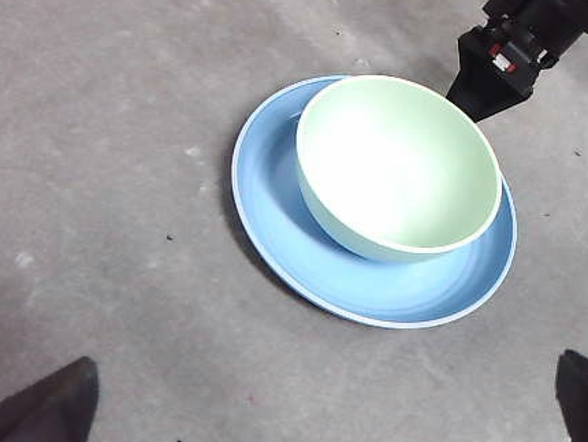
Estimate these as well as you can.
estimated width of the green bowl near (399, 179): 13.3 cm
